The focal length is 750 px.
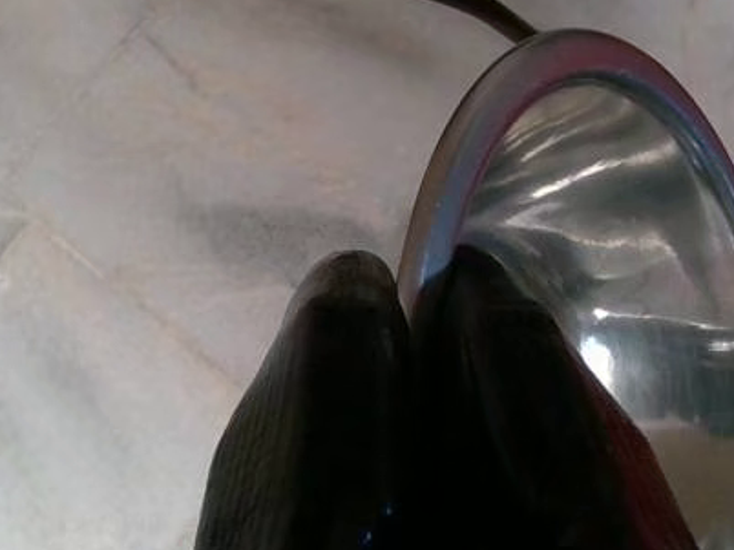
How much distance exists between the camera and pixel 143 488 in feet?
2.131

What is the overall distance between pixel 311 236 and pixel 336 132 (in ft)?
0.335

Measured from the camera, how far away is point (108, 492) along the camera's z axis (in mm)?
646

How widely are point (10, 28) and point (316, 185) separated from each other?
0.321 m

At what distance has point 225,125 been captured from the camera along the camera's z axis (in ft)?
2.241

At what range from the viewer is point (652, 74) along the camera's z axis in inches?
5.99

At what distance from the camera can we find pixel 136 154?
67.0 centimetres

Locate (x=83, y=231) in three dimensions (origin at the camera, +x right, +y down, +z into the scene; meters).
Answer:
(-0.254, -0.039, 0.659)

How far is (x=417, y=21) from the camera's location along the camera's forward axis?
722mm

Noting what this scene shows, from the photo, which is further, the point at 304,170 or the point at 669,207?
the point at 304,170

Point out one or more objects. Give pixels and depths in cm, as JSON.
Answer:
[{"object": "small round steel bowl", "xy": [618, 337], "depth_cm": 17.7}]

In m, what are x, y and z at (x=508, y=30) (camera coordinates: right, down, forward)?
(0.131, -0.226, 0.677)

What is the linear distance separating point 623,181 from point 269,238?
1.758 ft

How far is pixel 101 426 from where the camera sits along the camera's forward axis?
0.649m

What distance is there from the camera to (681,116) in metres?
0.161

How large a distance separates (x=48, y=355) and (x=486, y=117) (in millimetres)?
625

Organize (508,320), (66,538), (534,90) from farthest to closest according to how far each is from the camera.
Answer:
(66,538), (534,90), (508,320)

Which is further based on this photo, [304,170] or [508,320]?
[304,170]
